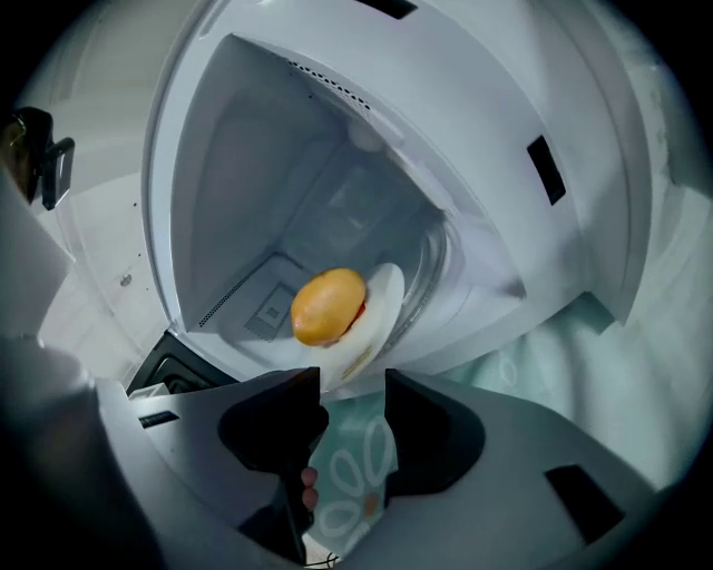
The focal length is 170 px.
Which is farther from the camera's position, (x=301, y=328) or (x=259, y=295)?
(x=259, y=295)

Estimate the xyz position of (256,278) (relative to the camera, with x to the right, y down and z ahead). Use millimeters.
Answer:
(-191, -14, 300)

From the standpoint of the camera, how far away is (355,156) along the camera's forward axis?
0.808 feet

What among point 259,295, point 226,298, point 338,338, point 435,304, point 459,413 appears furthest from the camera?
point 259,295

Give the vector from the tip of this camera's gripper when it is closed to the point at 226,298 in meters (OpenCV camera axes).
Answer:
(-0.200, -0.033, 0.126)

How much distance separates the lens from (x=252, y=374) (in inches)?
7.62

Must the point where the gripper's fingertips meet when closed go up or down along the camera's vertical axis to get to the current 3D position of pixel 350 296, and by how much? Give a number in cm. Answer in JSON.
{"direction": "up", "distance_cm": 4.4}

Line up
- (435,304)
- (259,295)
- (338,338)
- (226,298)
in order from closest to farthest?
(435,304) < (338,338) < (226,298) < (259,295)

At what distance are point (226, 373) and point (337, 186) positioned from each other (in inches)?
13.63

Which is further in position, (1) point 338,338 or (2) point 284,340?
(2) point 284,340

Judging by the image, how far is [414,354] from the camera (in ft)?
0.398

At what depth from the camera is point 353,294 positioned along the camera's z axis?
0.502ft

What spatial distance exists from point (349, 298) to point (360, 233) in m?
0.211

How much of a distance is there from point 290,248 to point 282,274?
0.210 feet

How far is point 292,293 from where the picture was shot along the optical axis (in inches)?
13.61

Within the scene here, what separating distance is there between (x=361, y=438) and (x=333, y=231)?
343 millimetres

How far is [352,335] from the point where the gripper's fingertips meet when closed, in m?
0.045

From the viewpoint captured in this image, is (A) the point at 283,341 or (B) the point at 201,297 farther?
(A) the point at 283,341

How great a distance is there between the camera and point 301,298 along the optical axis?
15.4 centimetres

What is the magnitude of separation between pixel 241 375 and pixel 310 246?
0.280 metres

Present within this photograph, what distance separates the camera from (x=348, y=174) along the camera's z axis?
266 millimetres

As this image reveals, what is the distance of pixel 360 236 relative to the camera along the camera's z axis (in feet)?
1.080

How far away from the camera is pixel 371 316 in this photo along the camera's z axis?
5.69 inches

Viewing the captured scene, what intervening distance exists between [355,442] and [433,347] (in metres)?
0.152

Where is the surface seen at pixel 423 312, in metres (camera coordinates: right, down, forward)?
(0.059, 0.022, 0.138)

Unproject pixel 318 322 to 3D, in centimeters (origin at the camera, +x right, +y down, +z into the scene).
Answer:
(-3.3, 3.2, 14.7)

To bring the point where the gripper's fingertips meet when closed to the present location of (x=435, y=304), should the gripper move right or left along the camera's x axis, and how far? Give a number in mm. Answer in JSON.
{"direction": "right", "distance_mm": 74}
